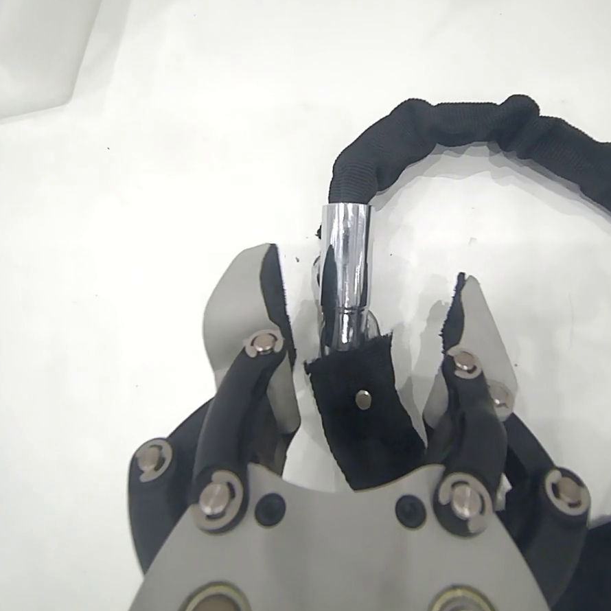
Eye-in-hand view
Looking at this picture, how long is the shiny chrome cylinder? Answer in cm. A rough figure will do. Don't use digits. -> Five centimetres.
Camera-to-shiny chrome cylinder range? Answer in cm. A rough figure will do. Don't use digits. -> Eleven centimetres.
